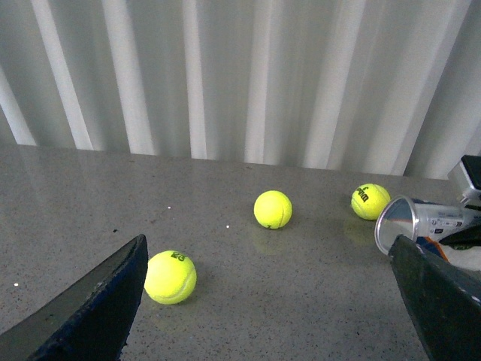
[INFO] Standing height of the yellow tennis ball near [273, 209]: 6.2 centimeters
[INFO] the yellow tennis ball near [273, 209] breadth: 6.4 centimeters
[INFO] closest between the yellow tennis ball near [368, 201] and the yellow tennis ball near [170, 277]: the yellow tennis ball near [170, 277]
